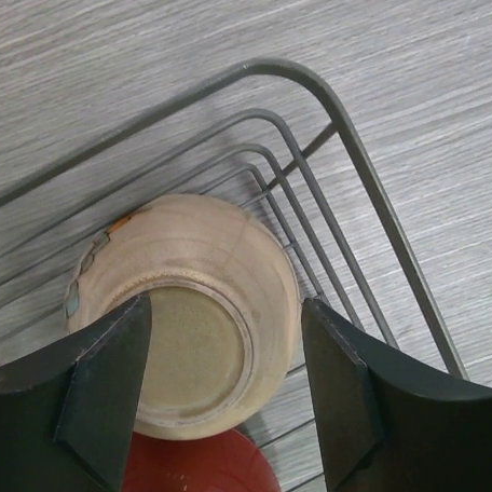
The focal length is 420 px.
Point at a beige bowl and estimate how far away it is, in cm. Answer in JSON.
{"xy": [216, 274], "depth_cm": 15.4}
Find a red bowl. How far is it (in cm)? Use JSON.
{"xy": [214, 477], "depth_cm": 19.8}
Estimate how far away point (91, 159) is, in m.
0.228
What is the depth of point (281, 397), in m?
0.248
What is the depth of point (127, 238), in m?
0.163
